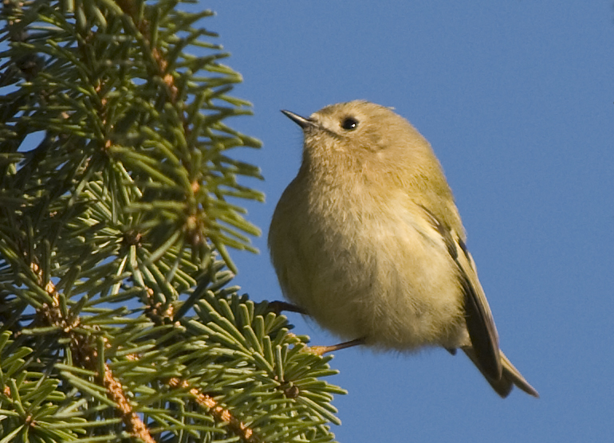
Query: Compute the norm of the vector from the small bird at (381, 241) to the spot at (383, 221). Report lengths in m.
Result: roughly 0.006 m
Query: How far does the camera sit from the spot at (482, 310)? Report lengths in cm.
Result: roughly 28.2 cm
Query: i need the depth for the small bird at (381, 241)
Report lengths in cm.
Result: roughly 24.5 cm
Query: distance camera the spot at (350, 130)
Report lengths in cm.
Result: roughly 28.5 cm
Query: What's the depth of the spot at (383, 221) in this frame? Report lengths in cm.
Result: roughly 24.9 cm
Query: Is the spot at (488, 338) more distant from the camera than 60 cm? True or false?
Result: false
